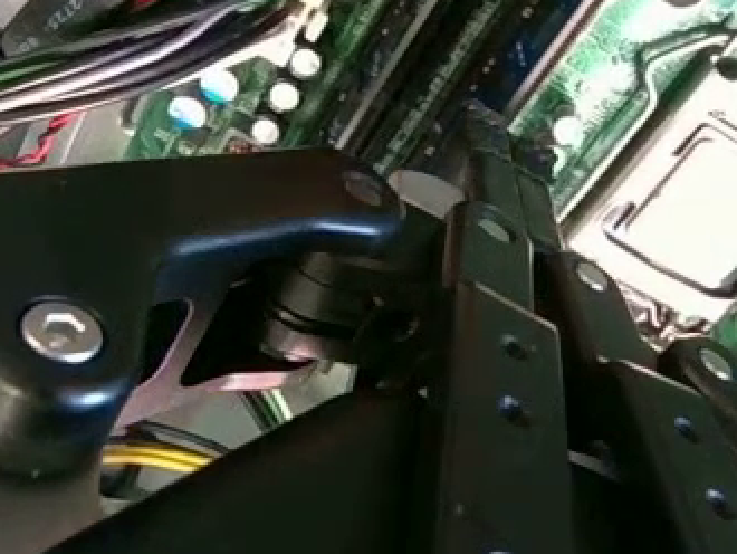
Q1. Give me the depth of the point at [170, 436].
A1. Depth: 225mm.

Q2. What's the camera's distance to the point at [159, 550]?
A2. The depth is 63mm.

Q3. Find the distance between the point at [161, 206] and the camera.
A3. Close to 95mm.

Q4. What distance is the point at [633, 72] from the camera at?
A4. 180mm or so.

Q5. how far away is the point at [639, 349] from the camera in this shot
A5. 113mm, roughly.

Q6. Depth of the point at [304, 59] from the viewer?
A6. I'd say 172mm.

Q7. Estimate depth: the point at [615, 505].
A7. 87mm, roughly.

